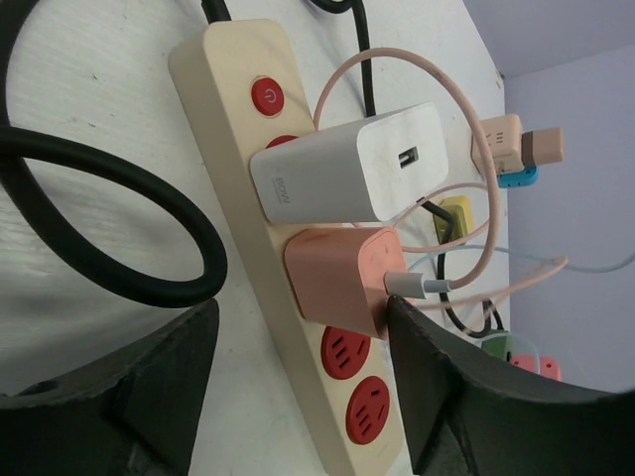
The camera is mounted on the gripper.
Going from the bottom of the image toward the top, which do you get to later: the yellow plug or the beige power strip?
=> the beige power strip
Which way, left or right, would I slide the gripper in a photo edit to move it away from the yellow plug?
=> left
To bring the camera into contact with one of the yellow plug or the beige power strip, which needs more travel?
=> the yellow plug
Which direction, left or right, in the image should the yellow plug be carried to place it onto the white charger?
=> left
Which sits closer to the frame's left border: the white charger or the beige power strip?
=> the beige power strip
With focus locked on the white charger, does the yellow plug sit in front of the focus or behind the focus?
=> behind the focus
